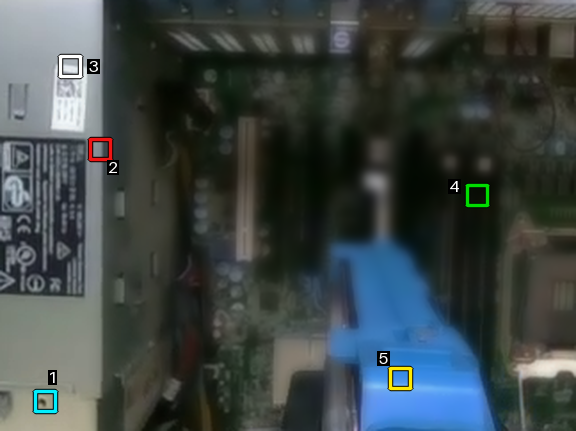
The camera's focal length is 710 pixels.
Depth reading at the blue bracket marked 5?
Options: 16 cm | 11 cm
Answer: 11 cm
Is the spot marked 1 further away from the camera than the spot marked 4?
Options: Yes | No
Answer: No
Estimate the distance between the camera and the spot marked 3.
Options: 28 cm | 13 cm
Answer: 28 cm
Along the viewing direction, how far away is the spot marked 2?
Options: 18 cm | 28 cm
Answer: 28 cm
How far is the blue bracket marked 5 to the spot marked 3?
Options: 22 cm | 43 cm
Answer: 22 cm
